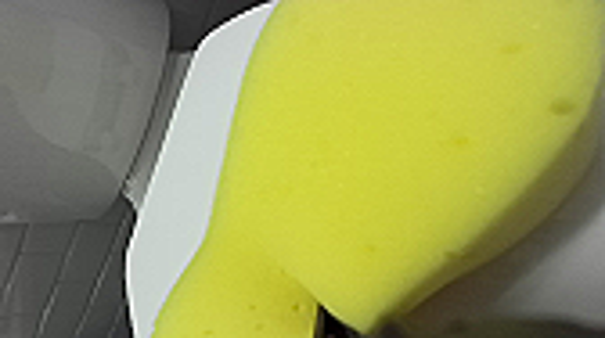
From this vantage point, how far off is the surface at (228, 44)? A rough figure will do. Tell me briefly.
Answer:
Roughly 27cm from the viewpoint.
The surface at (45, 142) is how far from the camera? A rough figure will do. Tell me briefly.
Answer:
Close to 36cm.
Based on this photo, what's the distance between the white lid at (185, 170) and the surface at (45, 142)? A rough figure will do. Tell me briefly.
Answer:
They're about 21cm apart.
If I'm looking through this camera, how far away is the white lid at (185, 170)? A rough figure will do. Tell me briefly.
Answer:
Somewhere near 28cm.
